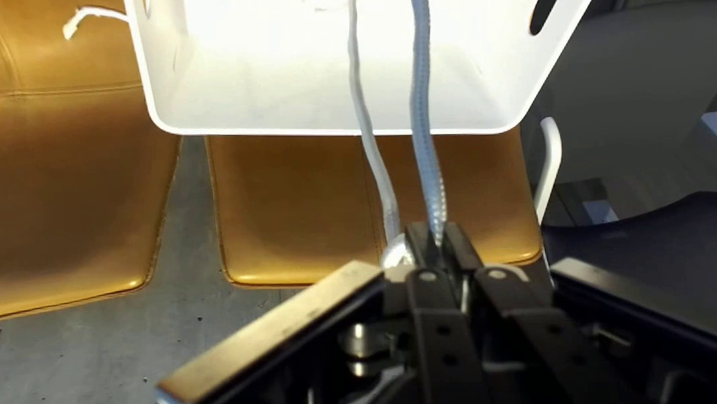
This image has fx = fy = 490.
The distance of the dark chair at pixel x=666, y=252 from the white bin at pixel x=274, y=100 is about 109 cm.
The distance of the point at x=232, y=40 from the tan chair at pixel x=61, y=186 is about 24 cm.
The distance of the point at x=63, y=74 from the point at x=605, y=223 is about 126 cm.
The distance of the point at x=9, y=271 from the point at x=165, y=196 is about 16 cm.
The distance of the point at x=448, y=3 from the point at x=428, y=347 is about 55 cm.
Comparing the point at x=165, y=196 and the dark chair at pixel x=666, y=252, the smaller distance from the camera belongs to the point at x=165, y=196.
